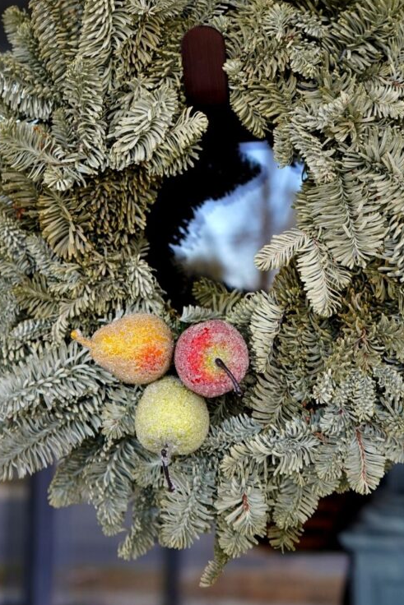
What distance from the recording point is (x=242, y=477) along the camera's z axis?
602mm

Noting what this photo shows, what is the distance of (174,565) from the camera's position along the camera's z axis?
38.5 inches

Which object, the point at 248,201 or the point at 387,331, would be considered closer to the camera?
the point at 387,331

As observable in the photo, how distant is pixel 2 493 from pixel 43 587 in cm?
15

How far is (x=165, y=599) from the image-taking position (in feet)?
3.23

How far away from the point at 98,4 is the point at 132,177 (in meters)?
0.15

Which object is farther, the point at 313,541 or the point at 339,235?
the point at 313,541

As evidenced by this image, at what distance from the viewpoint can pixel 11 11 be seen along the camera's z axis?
26.7 inches

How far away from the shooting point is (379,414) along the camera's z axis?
596 millimetres

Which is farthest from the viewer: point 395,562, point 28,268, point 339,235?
point 395,562

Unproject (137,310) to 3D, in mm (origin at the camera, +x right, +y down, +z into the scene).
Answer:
(-61, 7, 645)

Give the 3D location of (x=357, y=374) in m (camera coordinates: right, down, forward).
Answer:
(0.13, 0.06, 0.58)

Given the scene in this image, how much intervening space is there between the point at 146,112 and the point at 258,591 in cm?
68

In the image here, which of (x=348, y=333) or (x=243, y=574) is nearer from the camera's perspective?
(x=348, y=333)

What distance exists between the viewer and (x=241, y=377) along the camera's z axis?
600 mm

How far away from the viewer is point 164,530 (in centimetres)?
61

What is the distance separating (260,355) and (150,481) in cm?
16

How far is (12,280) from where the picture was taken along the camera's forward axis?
0.68 meters

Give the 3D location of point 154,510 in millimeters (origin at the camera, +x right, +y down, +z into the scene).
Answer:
(-46, 203, 674)

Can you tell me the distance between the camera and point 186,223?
0.75 m

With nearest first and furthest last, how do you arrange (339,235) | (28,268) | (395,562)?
1. (339,235)
2. (28,268)
3. (395,562)

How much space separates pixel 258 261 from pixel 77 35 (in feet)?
0.93

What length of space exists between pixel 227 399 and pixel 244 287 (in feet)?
0.55
